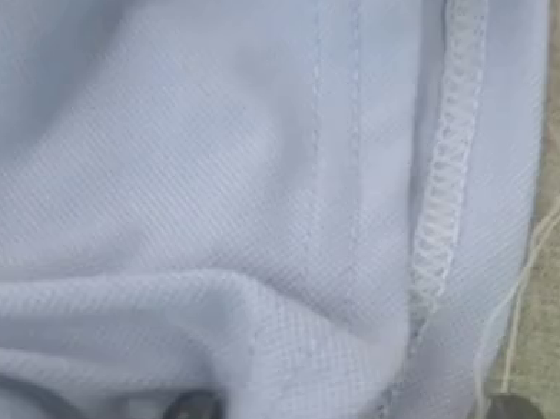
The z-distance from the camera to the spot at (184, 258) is 10.7 cm.
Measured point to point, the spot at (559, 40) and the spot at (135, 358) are 9.6 cm apart.
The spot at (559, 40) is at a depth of 13.3 cm.
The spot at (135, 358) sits 10.2 cm from the camera.
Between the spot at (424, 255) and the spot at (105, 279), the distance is 4.8 cm.
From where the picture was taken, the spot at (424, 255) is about 11.1 cm away.
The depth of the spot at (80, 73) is 11.8 cm.
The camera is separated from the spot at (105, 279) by 10.2 cm.
